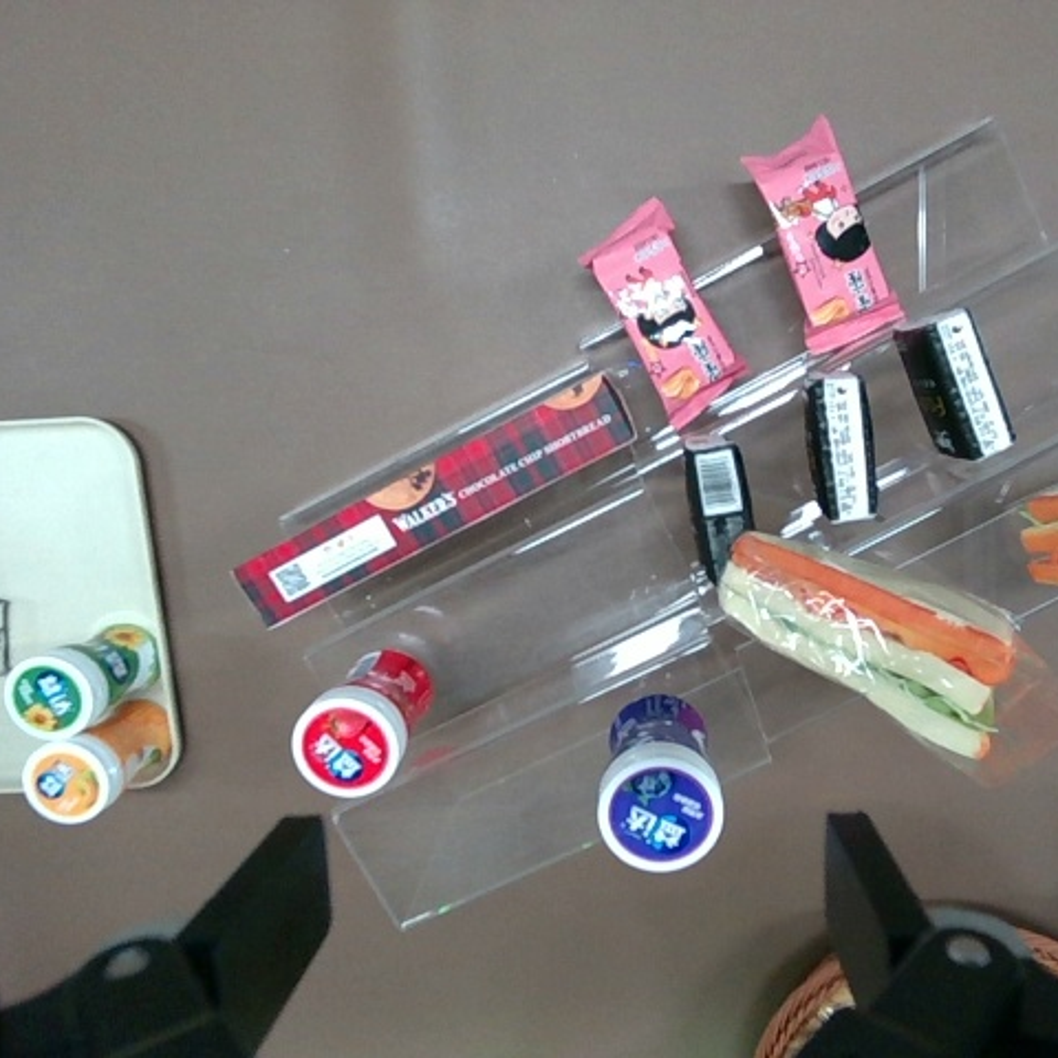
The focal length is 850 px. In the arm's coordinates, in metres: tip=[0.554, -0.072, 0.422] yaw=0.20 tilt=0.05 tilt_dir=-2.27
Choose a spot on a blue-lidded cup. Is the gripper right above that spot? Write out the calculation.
Blue-lidded cup: pixel (660, 799)
Going straight down, the gripper lands at: (649, 510)
Offset right in the picture ≈ 0.008 m
Offset up in the picture ≈ -0.095 m
Picture right, in the arm's axes = (cos(yaw), sin(yaw)) = (cos(0.20), sin(0.20)) = (0.980, 0.199)
Picture up, in the arm's axes = (-sin(yaw), cos(yaw)) = (-0.199, 0.980)
Move = offset right · picture right + offset up · picture up = 0.008 · (0.980, 0.199) + (-0.095) · (-0.199, 0.980) = (0.027, -0.092) m
New position = tip + move = (0.554, -0.072) + (0.027, -0.092) = (0.581, -0.164) m
Distance to move = √(0.027² + (-0.092)²) = 0.096 m
Lined up (within 0.02 m)? 0.096 ≥ 0.02, so no
